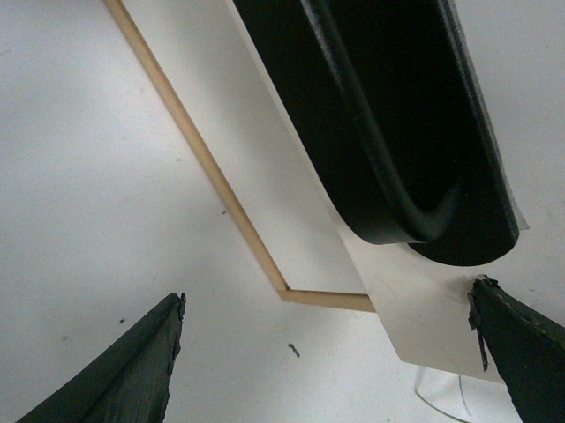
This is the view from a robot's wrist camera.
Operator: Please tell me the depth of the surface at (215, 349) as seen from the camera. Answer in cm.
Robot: About 22.0 centimetres
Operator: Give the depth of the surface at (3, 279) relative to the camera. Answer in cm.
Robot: About 15.4 centimetres
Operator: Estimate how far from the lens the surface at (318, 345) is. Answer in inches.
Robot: About 11.2 inches
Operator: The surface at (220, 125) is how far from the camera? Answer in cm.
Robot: About 19.1 centimetres
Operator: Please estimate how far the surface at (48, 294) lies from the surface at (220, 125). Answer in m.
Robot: About 0.118 metres
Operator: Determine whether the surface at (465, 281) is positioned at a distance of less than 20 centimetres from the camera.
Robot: Yes
